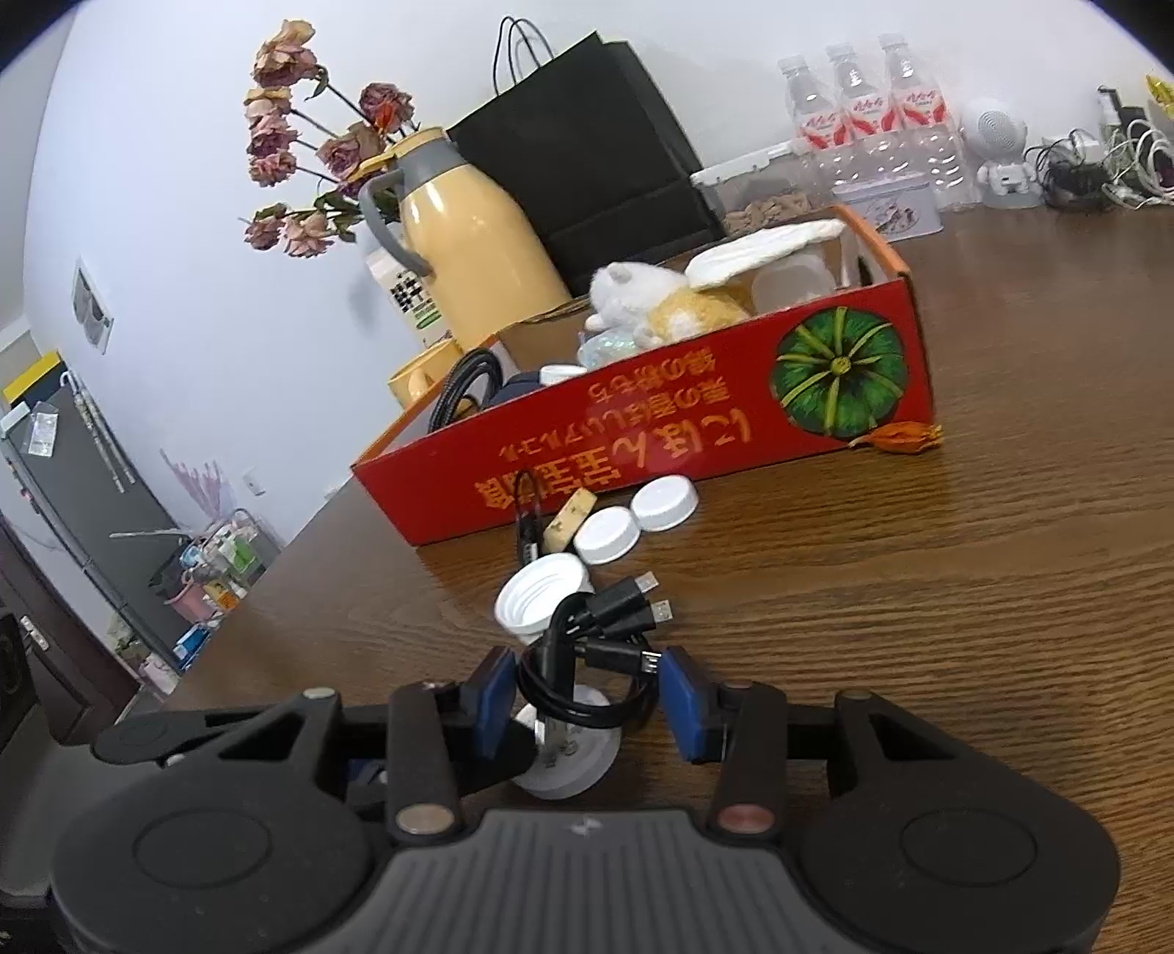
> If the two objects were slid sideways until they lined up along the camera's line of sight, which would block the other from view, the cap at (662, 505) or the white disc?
The white disc
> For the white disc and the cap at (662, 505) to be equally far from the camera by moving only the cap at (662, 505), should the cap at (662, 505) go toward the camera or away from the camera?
Toward the camera
